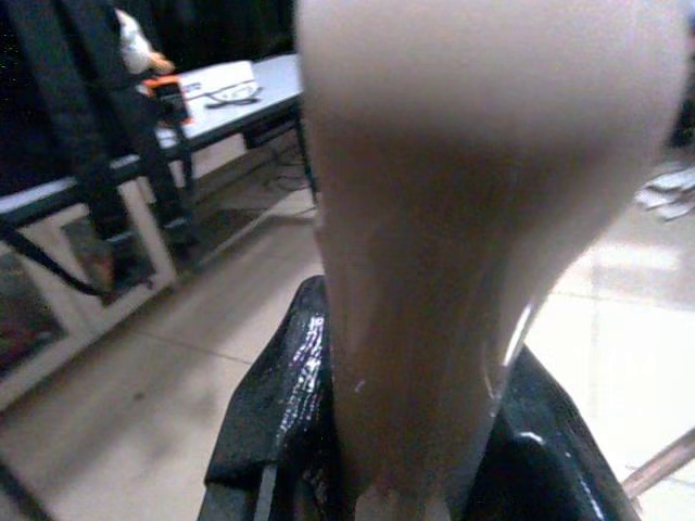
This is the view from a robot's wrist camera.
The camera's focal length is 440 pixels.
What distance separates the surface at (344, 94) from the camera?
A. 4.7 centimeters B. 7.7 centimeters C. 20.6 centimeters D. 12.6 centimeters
A
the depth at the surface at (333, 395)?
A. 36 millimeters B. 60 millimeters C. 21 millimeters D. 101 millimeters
B
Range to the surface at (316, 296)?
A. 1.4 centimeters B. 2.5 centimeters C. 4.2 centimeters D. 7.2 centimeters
D
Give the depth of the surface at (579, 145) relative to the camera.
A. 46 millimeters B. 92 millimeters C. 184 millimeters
A
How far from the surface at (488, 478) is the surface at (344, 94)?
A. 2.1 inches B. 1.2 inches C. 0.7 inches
A
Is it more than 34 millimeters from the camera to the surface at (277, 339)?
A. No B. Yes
B
